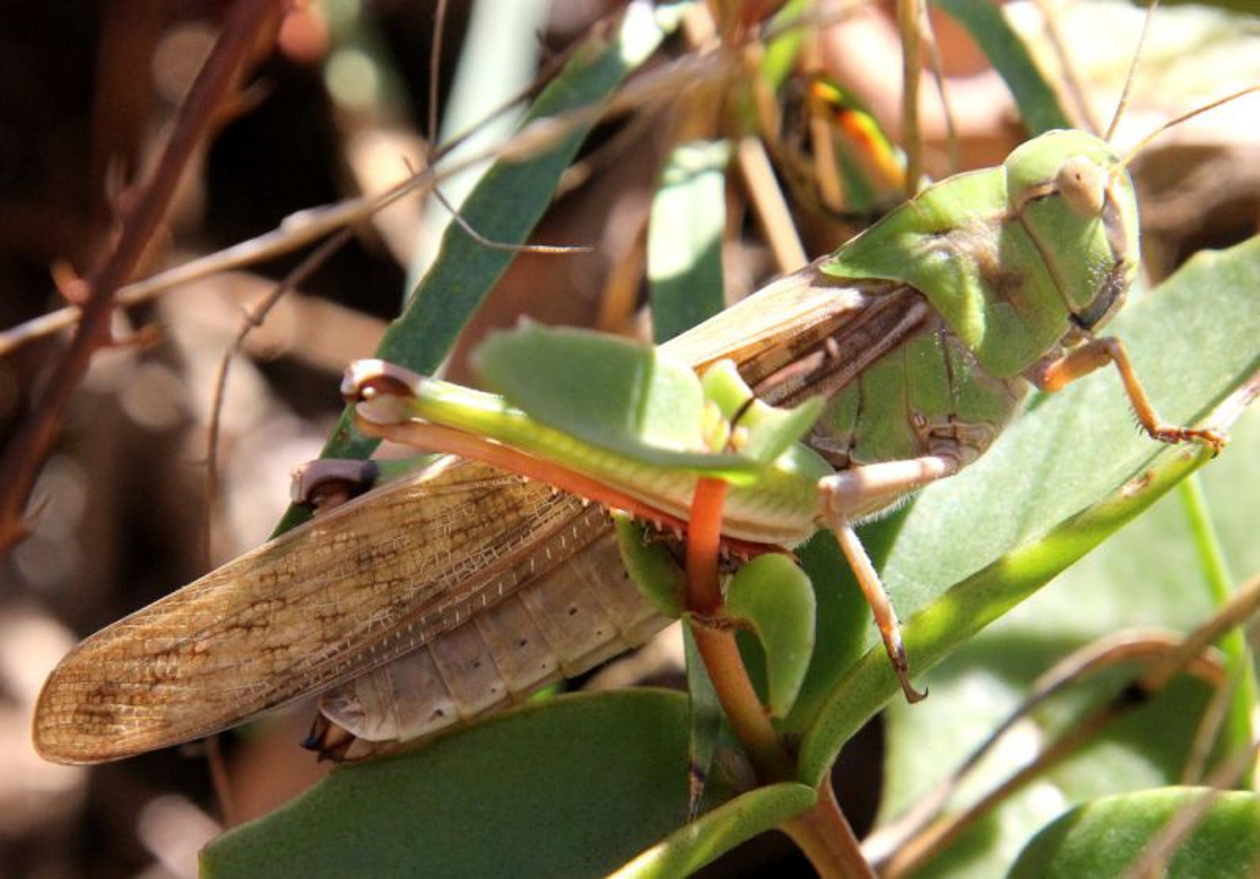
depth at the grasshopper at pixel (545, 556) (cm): 11.7
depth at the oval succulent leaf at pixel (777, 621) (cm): 9.7
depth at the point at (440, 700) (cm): 11.2
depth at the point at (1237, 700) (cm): 11.9
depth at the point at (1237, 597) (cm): 12.1
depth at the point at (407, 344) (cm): 11.9
